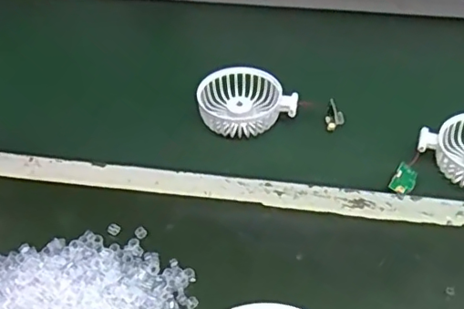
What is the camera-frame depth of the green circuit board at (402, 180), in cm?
54.8
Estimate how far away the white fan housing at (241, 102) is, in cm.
61.5
